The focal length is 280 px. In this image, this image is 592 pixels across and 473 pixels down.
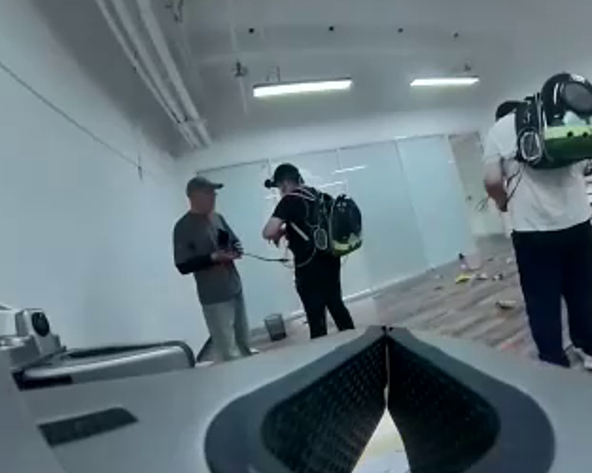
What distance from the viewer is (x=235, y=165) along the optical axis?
4.105 m

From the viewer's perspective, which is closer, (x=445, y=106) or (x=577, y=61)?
(x=577, y=61)

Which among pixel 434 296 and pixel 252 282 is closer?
pixel 434 296

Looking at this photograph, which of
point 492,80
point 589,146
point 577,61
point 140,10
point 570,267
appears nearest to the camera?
point 589,146

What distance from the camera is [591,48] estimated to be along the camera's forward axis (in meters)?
2.009

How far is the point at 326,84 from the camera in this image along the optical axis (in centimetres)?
308.6

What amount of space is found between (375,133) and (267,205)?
2074mm

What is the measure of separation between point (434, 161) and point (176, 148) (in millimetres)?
4125

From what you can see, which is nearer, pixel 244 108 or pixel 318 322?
pixel 318 322

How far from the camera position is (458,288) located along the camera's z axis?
3.136 meters

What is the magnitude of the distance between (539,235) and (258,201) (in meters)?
3.572

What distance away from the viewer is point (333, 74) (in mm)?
4035

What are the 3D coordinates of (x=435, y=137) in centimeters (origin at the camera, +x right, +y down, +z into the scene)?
(245.7, -177.0, 447.5)

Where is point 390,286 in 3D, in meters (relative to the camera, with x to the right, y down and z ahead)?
(1.428, 0.813, 4.302)

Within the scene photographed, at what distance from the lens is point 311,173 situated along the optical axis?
4.190 metres

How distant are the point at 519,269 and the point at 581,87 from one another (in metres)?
0.942

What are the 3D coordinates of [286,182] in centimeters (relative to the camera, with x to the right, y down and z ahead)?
(-7.9, -40.1, 217.0)

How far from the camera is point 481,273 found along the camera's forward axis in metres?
3.323

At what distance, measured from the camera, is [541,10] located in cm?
237.1

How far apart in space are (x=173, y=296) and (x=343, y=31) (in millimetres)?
3840

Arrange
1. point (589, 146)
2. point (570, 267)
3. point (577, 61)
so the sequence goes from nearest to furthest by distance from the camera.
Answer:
point (589, 146) < point (570, 267) < point (577, 61)

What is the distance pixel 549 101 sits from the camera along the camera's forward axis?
771mm

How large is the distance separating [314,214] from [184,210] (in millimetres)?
2659
